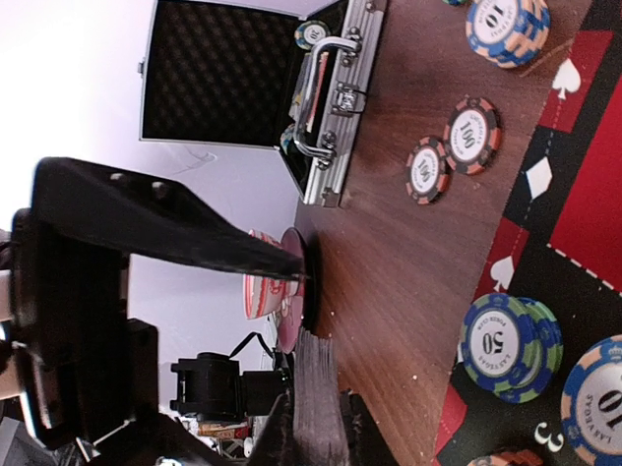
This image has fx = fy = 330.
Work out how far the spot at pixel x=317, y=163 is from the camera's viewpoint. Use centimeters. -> 29.2 cm.
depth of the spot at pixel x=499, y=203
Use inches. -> 5.2 in.
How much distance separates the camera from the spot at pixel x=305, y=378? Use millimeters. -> 93 mm.
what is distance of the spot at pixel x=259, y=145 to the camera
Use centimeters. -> 47.9 cm.
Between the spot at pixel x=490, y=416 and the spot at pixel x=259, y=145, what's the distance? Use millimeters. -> 447 mm.
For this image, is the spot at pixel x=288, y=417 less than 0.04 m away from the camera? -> No.
